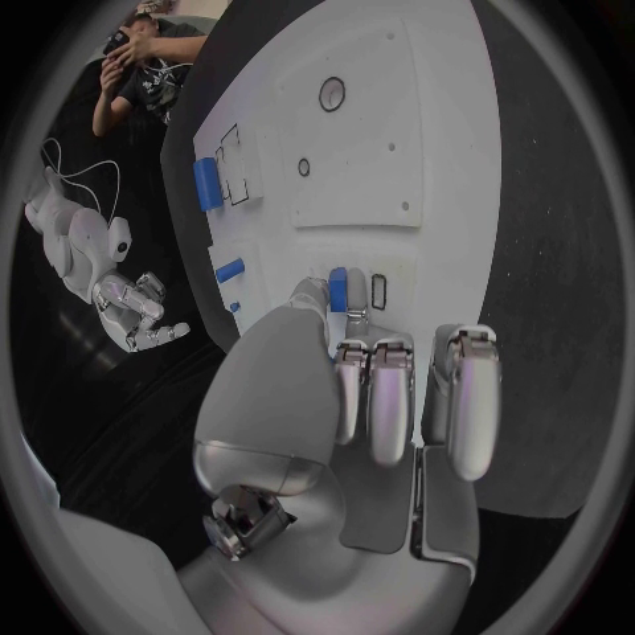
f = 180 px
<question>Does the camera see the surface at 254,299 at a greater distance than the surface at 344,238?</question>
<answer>Yes</answer>
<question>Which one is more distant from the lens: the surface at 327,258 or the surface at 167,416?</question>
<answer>surface at 167,416</answer>
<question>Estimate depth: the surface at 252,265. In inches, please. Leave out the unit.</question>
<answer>8.5</answer>
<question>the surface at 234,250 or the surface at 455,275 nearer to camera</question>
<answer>surface at 455,275</answer>
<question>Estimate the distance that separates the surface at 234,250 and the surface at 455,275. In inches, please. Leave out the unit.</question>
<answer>10.0</answer>
